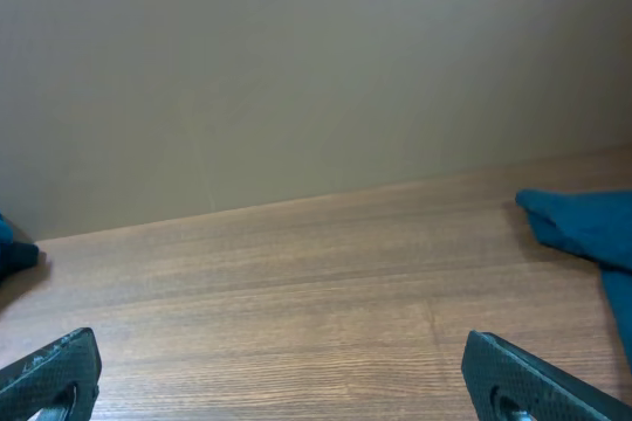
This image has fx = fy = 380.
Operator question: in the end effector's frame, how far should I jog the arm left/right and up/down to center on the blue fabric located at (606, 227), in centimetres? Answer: Right by 29.5 cm, then down by 9.0 cm.
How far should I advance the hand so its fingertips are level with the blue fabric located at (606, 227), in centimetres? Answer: 24.3 cm.
